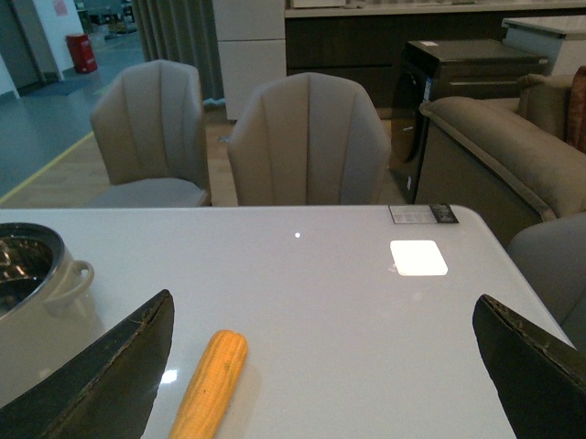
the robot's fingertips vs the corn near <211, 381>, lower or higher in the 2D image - Higher.
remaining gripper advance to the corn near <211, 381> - 0.183 m.
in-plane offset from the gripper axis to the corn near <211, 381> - Left: 0.099 m, down: 0.282 m.
